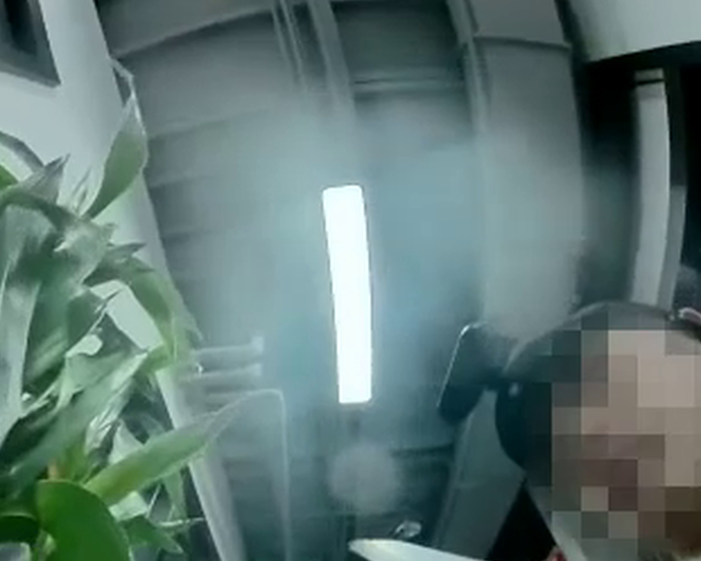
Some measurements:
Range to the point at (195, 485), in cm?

~168.5 cm

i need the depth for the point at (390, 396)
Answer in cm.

~262.1 cm

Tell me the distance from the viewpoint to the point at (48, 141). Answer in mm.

~969 mm

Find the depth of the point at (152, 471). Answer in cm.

~17.5 cm

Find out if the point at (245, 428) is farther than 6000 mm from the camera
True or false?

false

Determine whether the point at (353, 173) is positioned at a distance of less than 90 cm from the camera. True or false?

false

